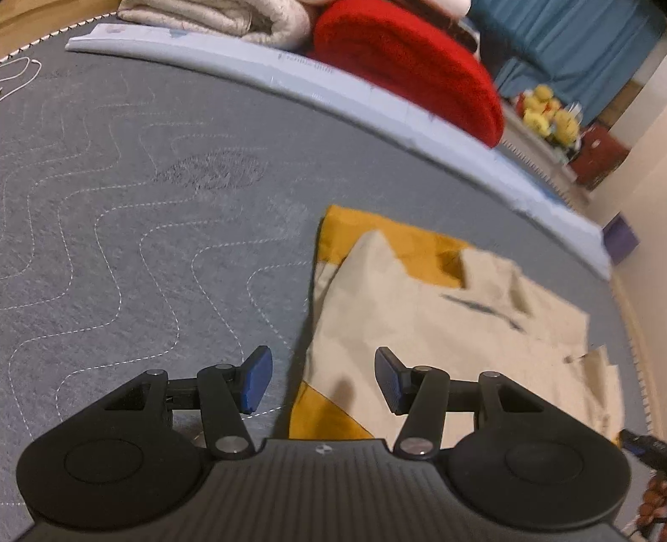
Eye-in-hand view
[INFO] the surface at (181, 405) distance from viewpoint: 8.3 centimeters
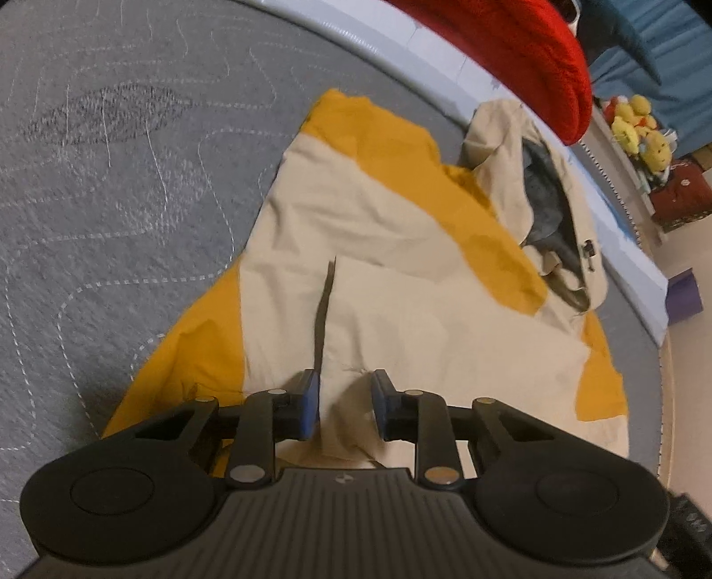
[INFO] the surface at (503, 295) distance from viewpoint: 27.1 centimeters
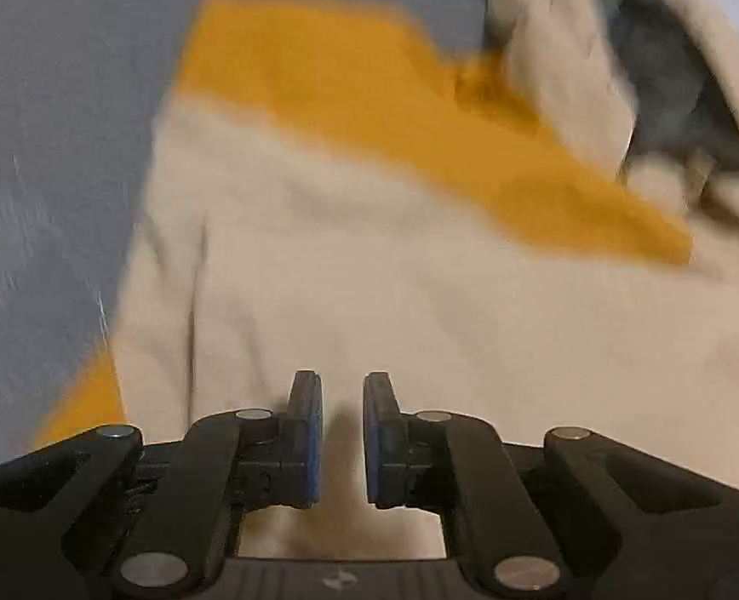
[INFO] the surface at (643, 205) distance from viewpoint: 31.0 centimeters
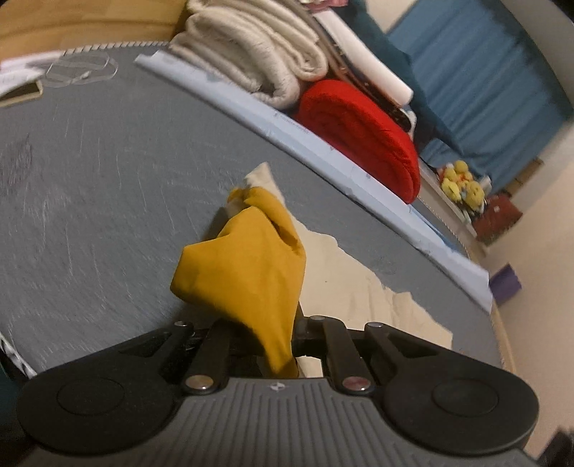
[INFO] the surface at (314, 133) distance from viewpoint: 91.1 centimeters
